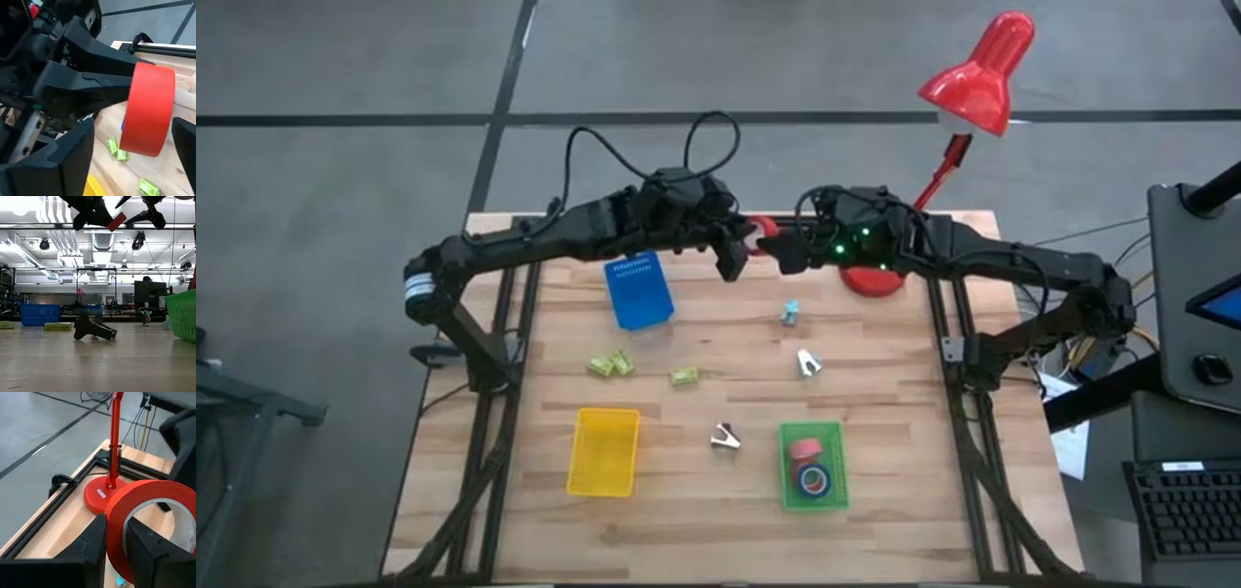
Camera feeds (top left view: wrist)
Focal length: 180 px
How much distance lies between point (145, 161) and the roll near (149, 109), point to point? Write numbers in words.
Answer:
thirty-nine centimetres
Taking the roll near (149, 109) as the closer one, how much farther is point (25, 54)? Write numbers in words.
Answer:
three centimetres
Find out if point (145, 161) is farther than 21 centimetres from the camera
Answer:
yes
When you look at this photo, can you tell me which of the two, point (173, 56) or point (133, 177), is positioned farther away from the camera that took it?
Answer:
point (173, 56)
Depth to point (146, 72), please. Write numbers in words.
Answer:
eleven centimetres
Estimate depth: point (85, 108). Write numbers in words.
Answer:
fourteen centimetres
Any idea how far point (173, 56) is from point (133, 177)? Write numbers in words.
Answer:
thirty-seven centimetres
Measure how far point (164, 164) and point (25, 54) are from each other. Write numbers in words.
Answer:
thirty-nine centimetres
